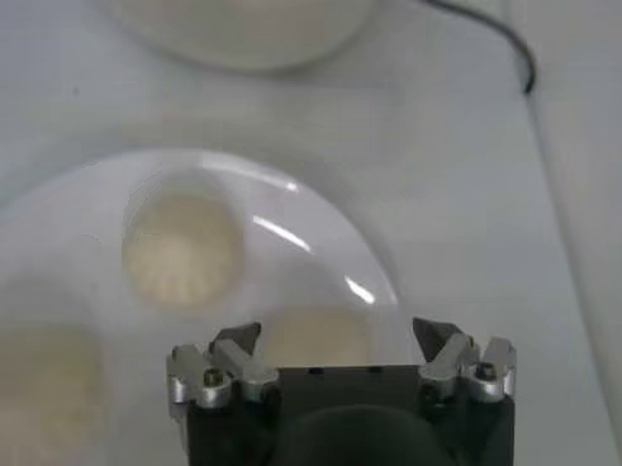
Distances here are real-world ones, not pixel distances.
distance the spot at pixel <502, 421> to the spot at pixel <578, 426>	28 cm
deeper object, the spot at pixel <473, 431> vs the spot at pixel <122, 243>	The spot at pixel <122, 243>
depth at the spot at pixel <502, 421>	13 cm
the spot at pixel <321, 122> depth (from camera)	37 cm
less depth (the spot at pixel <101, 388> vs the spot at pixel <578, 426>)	The spot at pixel <101, 388>
